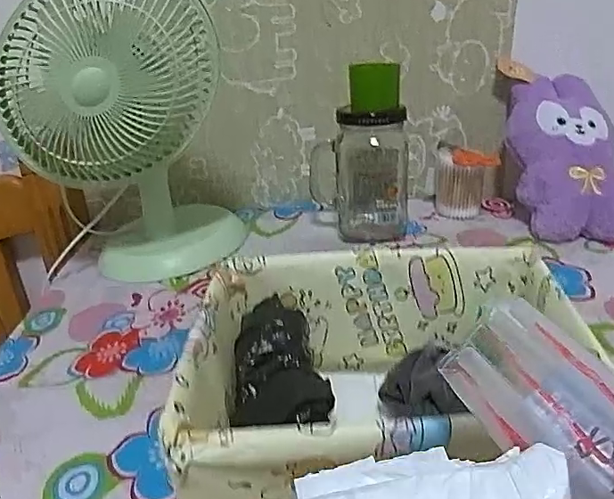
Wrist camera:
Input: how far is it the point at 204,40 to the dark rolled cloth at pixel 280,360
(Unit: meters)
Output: approx 0.296 metres
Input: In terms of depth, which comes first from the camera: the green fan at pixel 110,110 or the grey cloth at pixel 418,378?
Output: It looks like the grey cloth is nearer.
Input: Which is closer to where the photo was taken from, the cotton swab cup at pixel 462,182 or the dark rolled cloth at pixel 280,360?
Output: The closer one is the dark rolled cloth.
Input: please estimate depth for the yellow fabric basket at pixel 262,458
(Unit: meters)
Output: Roughly 0.190 metres from the viewpoint.
